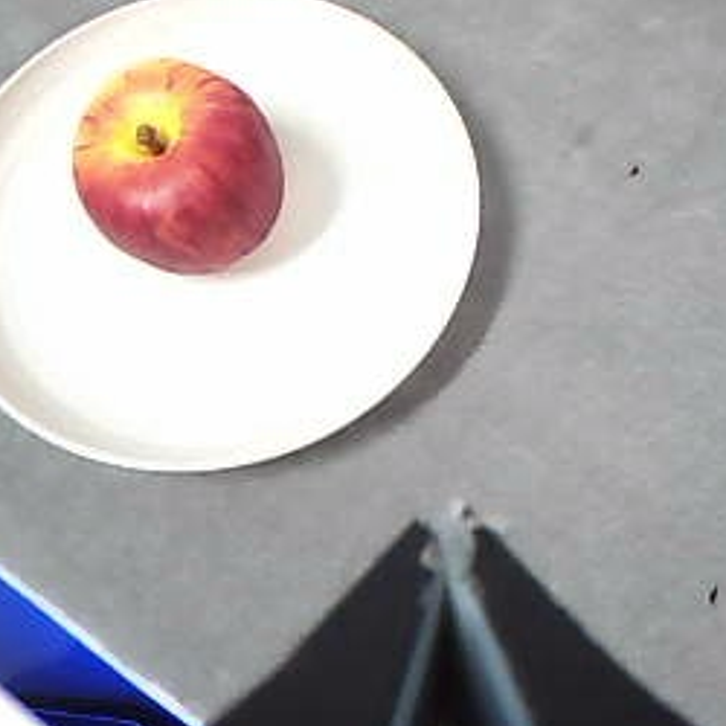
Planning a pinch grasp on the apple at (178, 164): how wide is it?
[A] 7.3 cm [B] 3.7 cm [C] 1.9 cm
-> A
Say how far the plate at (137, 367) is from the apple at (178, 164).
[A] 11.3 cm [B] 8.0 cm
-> B
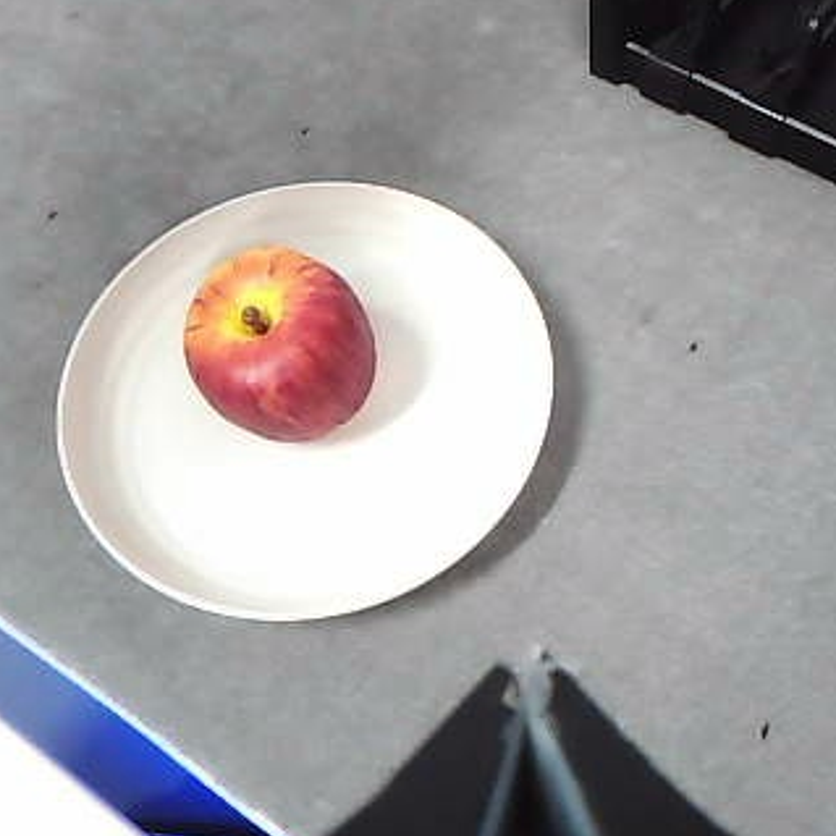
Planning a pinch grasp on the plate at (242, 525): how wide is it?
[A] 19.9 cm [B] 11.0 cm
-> A
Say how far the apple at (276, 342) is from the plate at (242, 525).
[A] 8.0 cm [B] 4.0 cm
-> A
